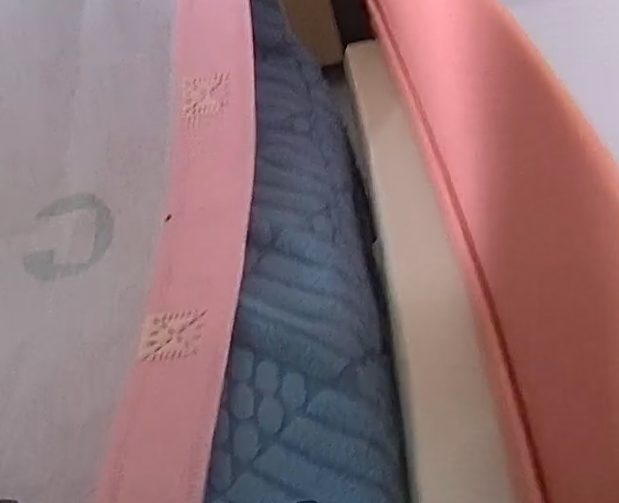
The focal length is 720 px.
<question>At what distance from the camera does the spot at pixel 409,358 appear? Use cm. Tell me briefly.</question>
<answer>21.0 centimetres.</answer>
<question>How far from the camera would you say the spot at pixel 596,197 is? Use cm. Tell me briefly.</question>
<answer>Looks like 9.1 centimetres.</answer>
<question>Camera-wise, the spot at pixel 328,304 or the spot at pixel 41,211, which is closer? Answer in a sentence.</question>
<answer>The closer one is the spot at pixel 328,304.</answer>
